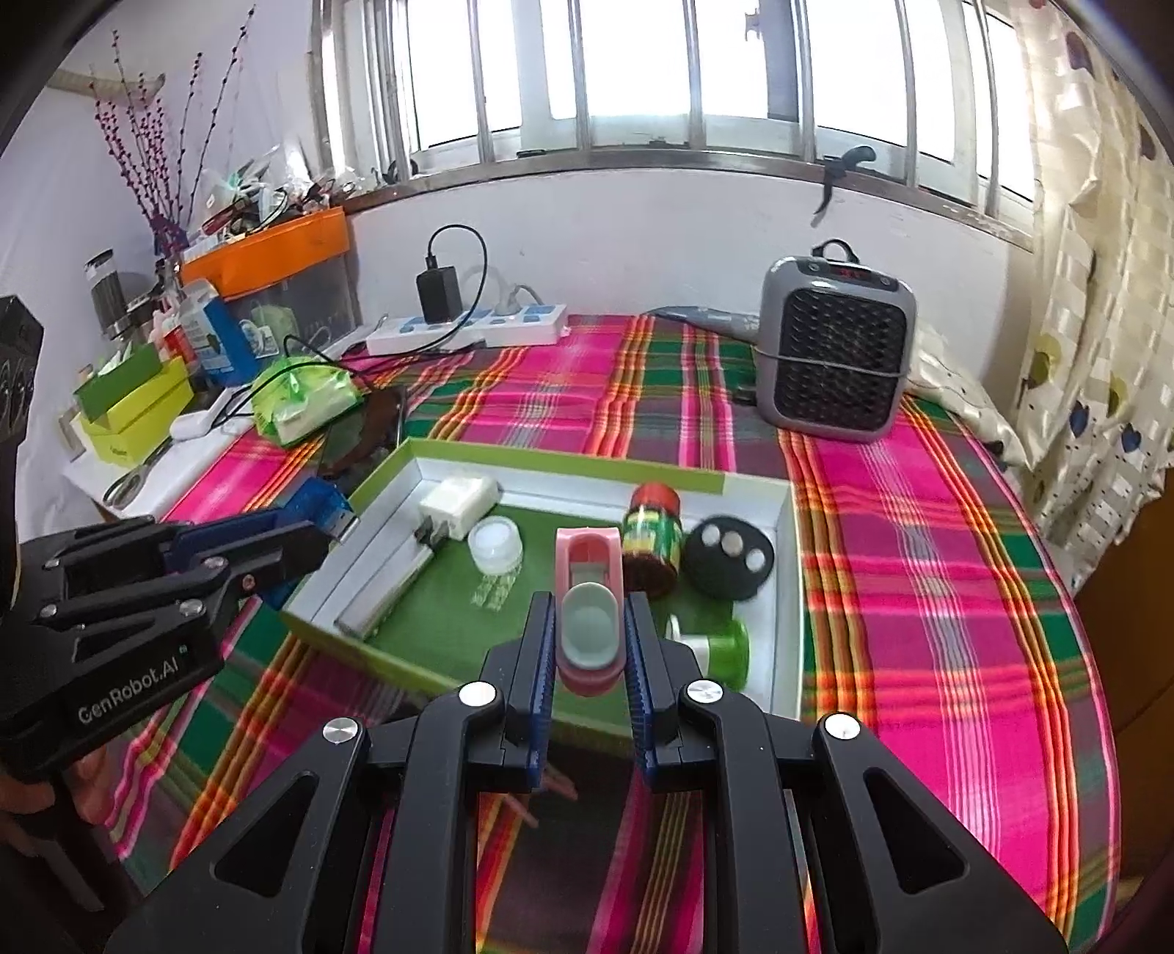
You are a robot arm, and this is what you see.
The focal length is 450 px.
(1) dist the pink case at x=593, y=544 to the pink clip at x=588, y=610 in centimetres? No need to be exact.
Solution: 2cm
(2) Is the pink clip small enough across to fit a 3.2cm opening?
Solution: yes
(3) Please report the distance between the lens and the pink clip. (Unit: centimetres) No need to be exact.
Solution: 11cm
